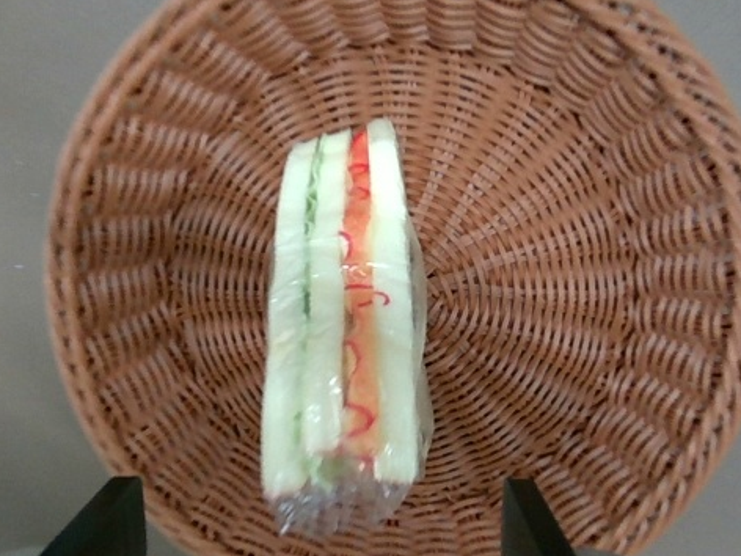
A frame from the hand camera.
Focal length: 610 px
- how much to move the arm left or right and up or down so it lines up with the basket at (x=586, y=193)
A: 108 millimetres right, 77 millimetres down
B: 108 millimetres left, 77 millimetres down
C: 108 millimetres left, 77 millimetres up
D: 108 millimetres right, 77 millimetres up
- D
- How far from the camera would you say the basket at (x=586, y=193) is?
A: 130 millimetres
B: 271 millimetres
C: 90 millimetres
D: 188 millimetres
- B
